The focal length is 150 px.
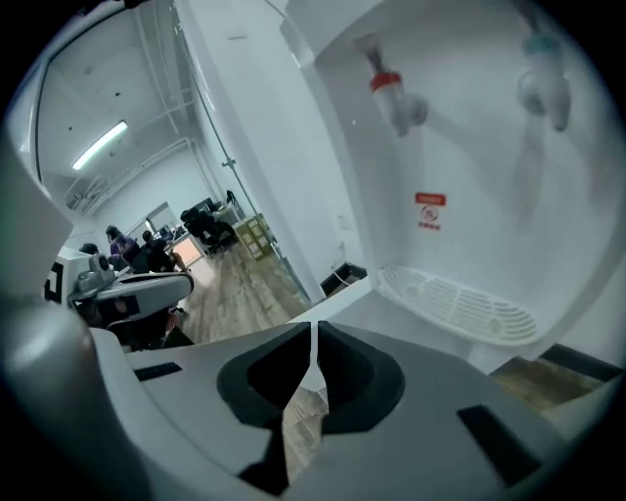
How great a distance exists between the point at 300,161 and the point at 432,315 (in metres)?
0.665

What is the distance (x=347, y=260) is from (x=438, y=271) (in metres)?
0.690

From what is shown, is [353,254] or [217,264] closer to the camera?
[353,254]

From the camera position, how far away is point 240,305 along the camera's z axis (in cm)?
109.3

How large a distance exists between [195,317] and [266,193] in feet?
4.923

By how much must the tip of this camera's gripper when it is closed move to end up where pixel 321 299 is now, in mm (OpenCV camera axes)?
(54, 239, 735)

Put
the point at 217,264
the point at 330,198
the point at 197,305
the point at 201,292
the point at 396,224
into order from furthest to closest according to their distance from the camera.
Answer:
the point at 217,264
the point at 201,292
the point at 197,305
the point at 330,198
the point at 396,224

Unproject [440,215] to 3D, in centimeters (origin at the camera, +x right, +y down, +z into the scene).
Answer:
(14.1, -3.8, 13.2)

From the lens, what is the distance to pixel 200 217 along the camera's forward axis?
95.86 inches

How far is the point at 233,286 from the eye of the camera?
1.426 metres

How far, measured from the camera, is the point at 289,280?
1.124m

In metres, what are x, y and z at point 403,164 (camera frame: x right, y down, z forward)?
(0.099, -0.094, 0.135)

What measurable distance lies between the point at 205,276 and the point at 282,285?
5.812 ft

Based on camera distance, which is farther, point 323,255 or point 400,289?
point 323,255

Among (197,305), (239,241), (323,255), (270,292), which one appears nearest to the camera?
(323,255)

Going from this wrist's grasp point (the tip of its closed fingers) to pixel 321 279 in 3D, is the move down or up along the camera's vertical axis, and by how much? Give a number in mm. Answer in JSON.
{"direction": "down", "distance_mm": 108}

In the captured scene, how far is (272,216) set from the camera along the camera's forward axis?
0.587 meters

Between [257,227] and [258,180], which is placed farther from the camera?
[257,227]

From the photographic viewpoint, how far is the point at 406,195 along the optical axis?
0.503 feet

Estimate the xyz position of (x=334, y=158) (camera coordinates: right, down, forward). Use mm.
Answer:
(76, -340, 493)

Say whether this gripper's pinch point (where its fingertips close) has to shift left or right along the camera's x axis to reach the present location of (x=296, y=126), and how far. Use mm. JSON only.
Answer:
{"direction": "left", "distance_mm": 62}

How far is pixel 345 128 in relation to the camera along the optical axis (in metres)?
0.135

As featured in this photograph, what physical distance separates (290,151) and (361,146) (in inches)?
20.40

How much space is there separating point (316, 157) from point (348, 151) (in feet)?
1.599

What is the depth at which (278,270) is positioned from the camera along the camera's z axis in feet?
4.317

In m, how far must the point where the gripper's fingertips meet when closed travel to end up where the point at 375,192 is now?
0.166

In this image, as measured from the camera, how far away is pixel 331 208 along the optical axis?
696 mm
